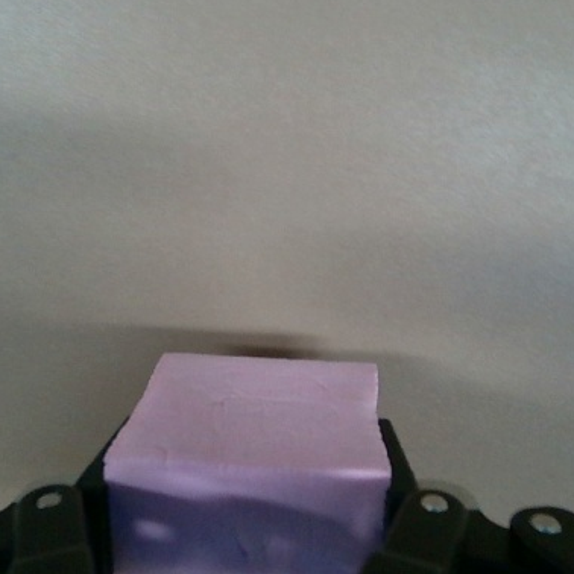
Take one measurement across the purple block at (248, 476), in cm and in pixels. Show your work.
Physical span ≈ 6.0 cm
Edge pixels: (105, 476), (389, 476)
Apparent span = 389 - 105 = 284 px
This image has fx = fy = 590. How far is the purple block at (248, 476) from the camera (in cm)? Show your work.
Depth = focal length × physical span / apparent span = 590 × 6.0 / 284 = 12.5 cm
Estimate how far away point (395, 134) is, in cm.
19.5
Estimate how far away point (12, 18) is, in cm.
18.5
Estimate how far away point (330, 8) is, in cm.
18.8
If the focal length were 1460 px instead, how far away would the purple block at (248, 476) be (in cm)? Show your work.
Depth = focal length × physical span / apparent span = 1460 × 6.0 / 284 = 30.8 cm
